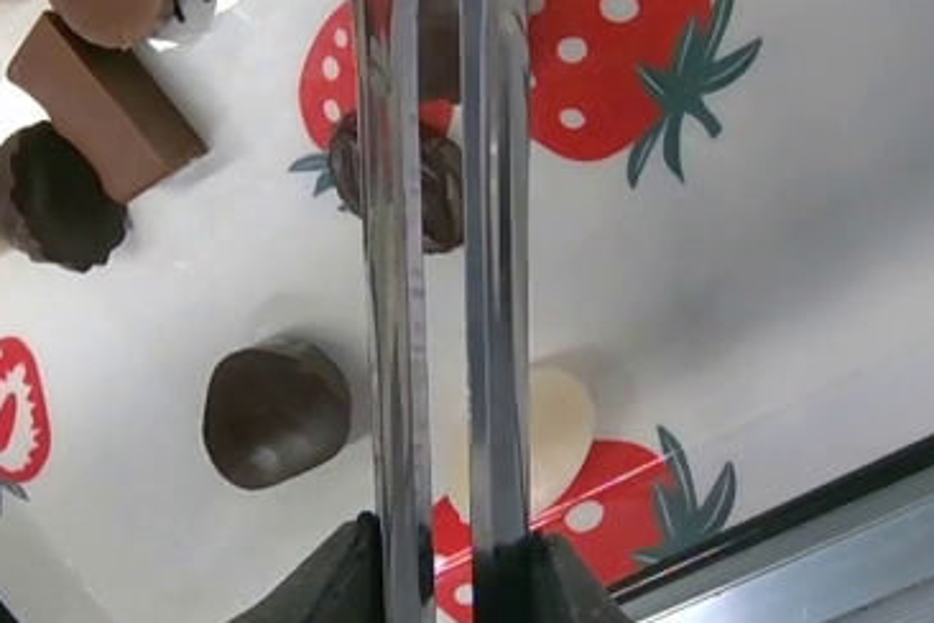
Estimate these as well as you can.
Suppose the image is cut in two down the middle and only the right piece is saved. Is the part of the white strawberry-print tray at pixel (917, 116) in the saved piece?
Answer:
Yes.
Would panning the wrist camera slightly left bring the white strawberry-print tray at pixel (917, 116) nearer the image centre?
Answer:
No.
